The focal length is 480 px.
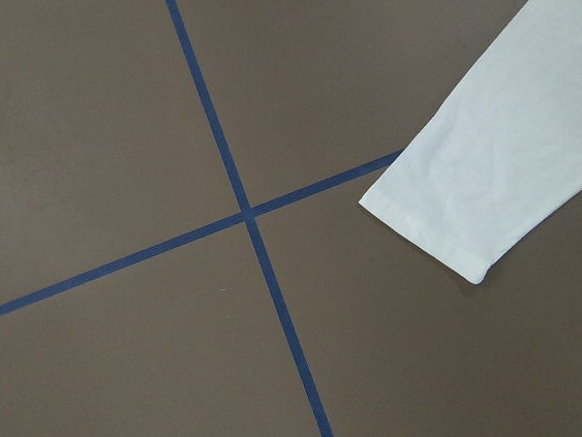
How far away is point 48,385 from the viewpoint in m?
0.452

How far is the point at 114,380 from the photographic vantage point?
1.465 feet

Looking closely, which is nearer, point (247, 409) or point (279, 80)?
point (247, 409)

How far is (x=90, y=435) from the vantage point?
17.33 inches

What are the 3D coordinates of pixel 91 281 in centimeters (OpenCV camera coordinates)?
(-19.2, 6.1, 46.7)

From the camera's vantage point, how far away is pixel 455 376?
0.415 meters

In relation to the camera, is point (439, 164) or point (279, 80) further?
point (279, 80)

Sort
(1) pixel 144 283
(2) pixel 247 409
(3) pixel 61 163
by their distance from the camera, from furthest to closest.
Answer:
(3) pixel 61 163 > (1) pixel 144 283 > (2) pixel 247 409

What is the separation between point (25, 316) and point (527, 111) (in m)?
0.519

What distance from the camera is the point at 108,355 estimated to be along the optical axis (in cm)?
45.1

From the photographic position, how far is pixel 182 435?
0.431m

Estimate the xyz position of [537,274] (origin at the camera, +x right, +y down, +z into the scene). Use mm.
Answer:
(220, 50, 424)

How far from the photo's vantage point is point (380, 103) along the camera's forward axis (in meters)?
0.469

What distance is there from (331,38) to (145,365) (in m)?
0.365

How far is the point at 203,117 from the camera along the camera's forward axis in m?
0.486

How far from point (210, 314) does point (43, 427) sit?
186 millimetres

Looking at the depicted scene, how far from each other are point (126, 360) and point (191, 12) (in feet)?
1.166

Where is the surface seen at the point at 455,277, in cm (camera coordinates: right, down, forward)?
(14.9, 5.3, 43.1)

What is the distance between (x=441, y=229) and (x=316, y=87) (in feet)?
0.606

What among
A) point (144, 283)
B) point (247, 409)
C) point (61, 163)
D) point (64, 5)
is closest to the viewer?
point (247, 409)

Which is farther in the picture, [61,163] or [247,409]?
[61,163]

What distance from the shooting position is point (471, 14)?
1.560 ft

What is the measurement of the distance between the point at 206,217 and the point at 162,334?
117mm
